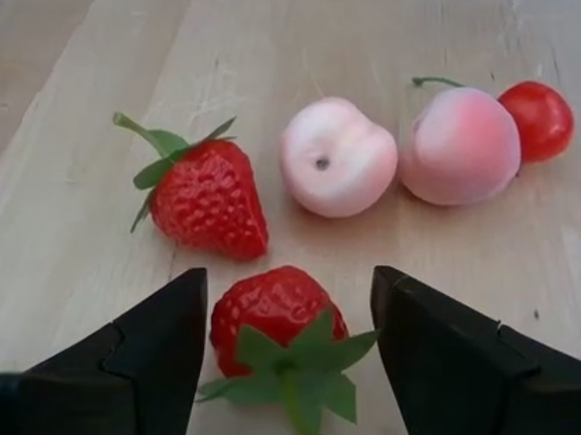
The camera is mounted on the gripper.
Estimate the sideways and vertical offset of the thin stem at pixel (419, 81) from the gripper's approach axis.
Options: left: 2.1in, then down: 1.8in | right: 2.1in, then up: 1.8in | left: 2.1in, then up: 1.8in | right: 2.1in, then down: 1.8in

right: 2.1in, then up: 1.8in

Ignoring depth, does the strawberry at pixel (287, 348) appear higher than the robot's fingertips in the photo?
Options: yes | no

no

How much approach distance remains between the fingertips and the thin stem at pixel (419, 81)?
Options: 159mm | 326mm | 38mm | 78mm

78mm

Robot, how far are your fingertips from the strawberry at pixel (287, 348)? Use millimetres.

17mm.

